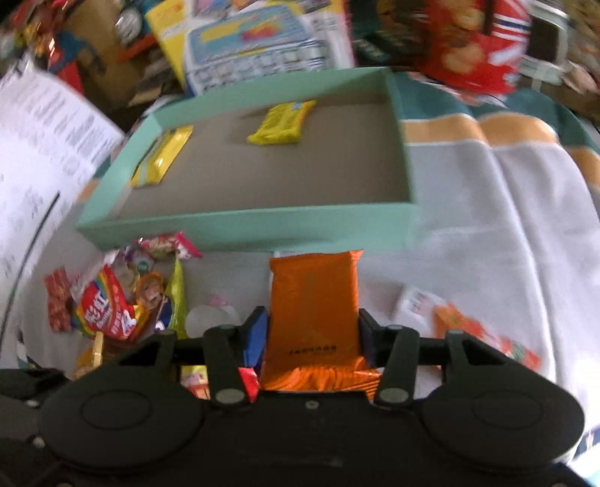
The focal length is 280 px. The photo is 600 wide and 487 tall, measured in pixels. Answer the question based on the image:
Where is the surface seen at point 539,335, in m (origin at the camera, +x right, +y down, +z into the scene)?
(0.180, 0.070, 0.156)

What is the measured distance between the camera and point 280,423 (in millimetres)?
48

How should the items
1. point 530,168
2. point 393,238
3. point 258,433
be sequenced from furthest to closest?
point 530,168, point 393,238, point 258,433

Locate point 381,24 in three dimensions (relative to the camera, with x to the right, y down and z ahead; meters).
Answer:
(0.151, -0.474, 0.438)

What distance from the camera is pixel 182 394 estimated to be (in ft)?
0.17

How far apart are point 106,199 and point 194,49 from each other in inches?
11.22

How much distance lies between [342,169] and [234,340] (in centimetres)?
22.8

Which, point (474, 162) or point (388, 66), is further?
point (388, 66)

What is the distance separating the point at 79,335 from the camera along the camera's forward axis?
9.26 inches

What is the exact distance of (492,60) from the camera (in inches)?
10.34

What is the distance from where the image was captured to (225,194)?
297mm

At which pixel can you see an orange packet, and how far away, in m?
(313, 299), 0.146 m

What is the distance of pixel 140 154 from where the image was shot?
371 mm

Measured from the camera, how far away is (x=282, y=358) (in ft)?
0.41

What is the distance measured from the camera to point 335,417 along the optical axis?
0.163 feet

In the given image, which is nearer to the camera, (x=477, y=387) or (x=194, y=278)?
(x=477, y=387)

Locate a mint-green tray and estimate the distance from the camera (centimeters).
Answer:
[240, 221], 21.3 centimeters

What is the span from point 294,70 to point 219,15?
159mm

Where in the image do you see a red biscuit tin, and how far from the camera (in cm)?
(472, 41), 25.1 cm

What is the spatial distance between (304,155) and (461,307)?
0.23 m
